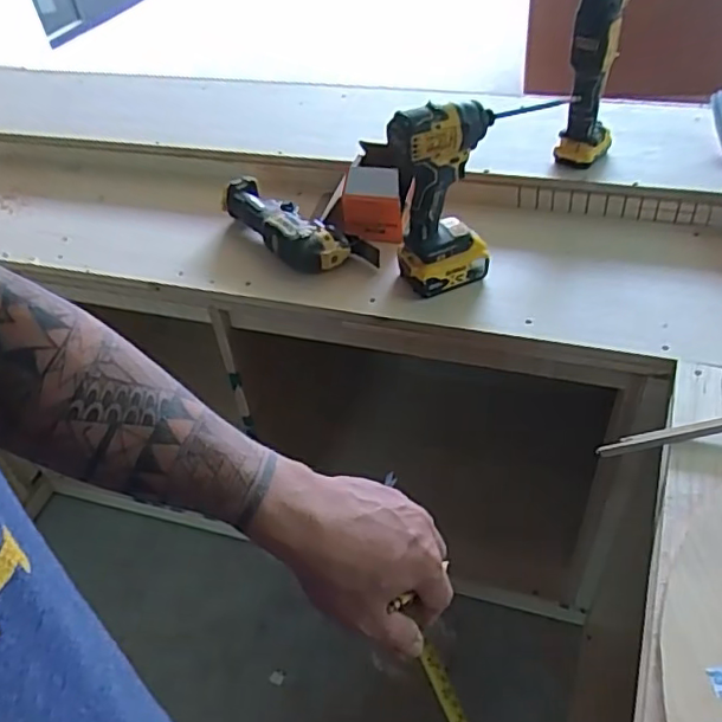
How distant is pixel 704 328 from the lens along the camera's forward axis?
2.744 ft

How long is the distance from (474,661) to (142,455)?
3.721 feet

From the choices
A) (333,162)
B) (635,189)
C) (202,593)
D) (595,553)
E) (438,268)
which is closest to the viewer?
(438,268)

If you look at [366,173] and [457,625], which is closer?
[366,173]

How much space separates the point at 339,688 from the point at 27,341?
114.1cm

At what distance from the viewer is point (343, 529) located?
0.424 m

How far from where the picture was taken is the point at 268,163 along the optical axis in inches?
45.71

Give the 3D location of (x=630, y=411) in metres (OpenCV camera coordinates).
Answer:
(0.347, 0.065, 0.870)

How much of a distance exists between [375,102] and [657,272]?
1.992 feet

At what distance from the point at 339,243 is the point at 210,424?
1.993ft

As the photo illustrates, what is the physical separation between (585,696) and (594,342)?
0.741m

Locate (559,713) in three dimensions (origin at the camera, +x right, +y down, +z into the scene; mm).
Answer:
(360, 640, 1228)

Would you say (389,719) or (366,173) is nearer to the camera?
(366,173)

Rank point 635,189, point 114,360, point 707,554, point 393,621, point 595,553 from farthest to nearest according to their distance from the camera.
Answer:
point 595,553 > point 635,189 > point 707,554 > point 393,621 > point 114,360

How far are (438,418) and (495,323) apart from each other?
76.2cm

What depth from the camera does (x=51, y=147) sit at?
127.4 centimetres

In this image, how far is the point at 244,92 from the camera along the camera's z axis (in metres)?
1.360

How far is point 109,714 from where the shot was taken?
242 mm

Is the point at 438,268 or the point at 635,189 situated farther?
the point at 635,189

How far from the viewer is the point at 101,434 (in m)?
0.389

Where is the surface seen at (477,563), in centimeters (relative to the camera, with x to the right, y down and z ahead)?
(24.2, 42.2, 140.5)

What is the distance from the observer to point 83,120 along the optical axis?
1.511 meters

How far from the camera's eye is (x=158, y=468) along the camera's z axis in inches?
15.75
